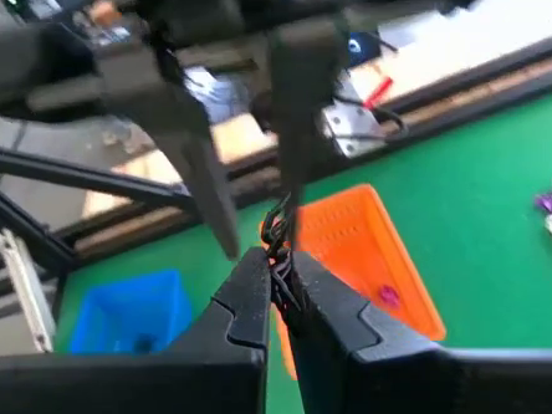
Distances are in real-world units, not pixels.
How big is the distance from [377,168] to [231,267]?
0.198 metres

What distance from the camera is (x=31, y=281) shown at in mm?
471

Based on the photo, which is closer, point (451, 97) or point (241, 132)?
point (451, 97)

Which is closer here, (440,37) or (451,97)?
(451,97)

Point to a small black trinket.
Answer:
(281, 236)

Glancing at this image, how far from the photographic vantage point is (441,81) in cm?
49.8

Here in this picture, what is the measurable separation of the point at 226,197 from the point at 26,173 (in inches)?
13.42

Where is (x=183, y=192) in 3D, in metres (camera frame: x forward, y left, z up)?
(0.474, 0.110, 0.018)

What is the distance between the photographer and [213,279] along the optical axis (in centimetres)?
44.5

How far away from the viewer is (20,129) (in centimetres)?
278.8

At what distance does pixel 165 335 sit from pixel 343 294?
0.379 metres

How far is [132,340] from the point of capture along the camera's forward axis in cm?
42.5

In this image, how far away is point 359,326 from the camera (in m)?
0.067

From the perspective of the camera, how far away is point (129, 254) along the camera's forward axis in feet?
1.687

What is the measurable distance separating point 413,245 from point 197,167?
29.5cm

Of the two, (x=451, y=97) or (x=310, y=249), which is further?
(x=451, y=97)

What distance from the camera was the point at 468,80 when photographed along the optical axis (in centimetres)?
48.3

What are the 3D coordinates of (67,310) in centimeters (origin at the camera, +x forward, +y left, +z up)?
(48.9, 26.1, -12.9)
